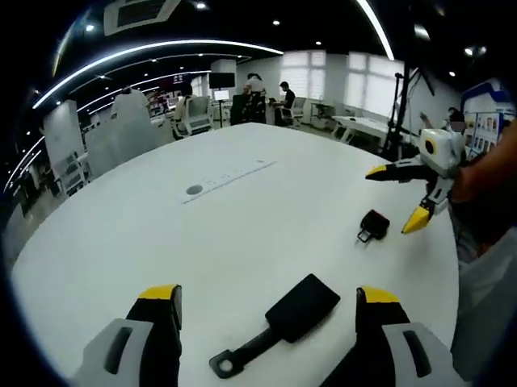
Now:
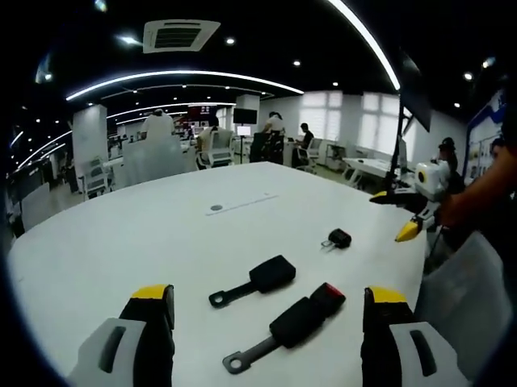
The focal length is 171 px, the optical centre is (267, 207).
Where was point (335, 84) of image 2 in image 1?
[318, 43]
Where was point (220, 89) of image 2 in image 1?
[193, 58]
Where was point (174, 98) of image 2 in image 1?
[145, 75]
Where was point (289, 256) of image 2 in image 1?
[318, 264]
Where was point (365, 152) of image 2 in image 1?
[353, 111]
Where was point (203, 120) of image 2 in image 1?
[176, 90]
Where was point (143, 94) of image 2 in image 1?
[112, 79]
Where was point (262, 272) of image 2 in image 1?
[292, 312]
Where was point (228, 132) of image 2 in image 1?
[204, 98]
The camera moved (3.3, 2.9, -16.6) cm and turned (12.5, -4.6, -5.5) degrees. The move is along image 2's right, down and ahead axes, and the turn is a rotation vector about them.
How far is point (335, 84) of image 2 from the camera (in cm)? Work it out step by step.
Same point in image 1: (318, 43)
Lens distortion: too large to triangulate
Depth ≈ 379.1 cm
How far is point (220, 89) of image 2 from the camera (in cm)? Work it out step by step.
Same point in image 1: (193, 58)
Lens distortion: too large to triangulate
Depth ≈ 528.9 cm
